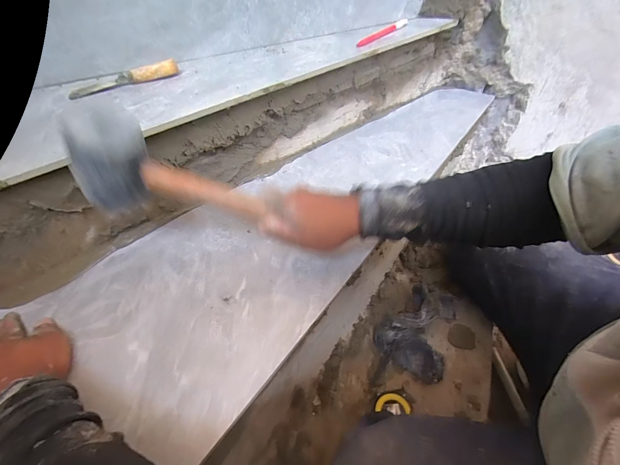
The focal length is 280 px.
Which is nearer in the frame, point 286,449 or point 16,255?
point 16,255

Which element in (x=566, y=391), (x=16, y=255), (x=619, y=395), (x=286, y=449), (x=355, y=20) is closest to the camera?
(x=619, y=395)

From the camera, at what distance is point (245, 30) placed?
1.681 feet

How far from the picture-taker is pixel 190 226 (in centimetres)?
46.5

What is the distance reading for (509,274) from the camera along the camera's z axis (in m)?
0.519

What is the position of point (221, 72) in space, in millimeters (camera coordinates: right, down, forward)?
(-144, -261, 464)

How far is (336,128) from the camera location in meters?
0.590

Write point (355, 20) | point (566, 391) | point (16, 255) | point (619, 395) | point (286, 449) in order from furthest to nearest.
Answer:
point (355, 20)
point (286, 449)
point (16, 255)
point (566, 391)
point (619, 395)

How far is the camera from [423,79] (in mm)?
649

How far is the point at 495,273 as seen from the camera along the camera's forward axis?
1.756 ft

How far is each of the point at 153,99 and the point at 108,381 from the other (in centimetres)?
37.8

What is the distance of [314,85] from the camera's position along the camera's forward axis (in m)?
0.464

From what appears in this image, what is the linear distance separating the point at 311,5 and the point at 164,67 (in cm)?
28.0

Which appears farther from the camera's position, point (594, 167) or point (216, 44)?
point (216, 44)

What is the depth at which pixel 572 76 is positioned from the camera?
62.4 centimetres

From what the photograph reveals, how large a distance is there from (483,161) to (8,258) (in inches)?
40.12

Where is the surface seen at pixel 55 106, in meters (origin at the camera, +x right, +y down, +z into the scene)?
(-0.389, -0.193, 0.434)

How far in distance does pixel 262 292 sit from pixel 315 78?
1.114 ft

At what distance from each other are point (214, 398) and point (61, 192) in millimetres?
315

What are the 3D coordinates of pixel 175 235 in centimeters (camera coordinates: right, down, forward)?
(-21.5, 0.4, 45.4)

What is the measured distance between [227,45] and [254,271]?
0.425 m

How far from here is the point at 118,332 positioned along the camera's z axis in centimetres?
35.5

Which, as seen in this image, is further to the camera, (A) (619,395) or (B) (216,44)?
(B) (216,44)
